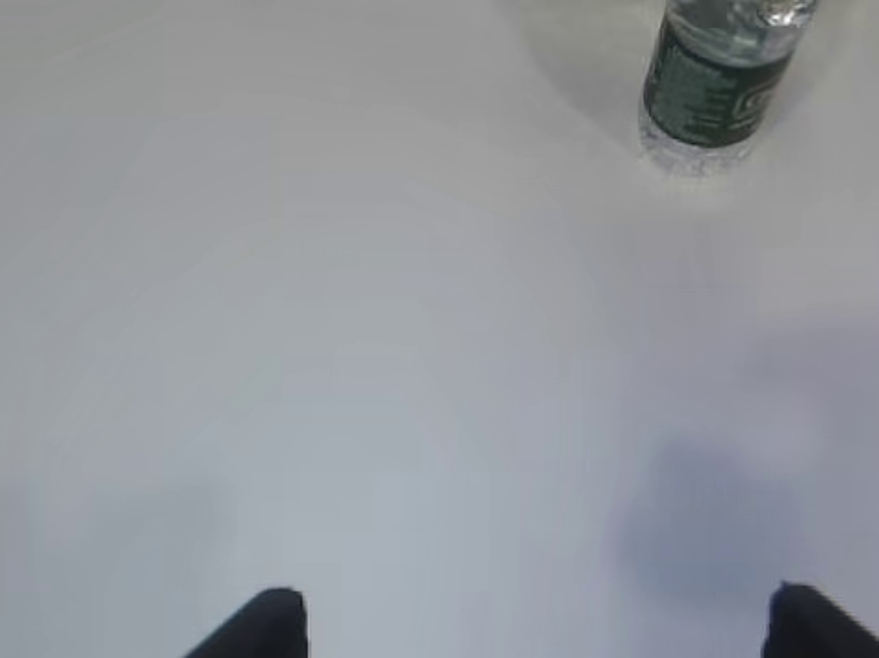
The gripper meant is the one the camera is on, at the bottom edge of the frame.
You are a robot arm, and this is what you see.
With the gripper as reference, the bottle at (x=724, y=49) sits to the right.
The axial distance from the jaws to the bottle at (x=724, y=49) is 29.9 centimeters.
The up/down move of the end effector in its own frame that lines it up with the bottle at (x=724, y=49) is 7.7 centimeters up.
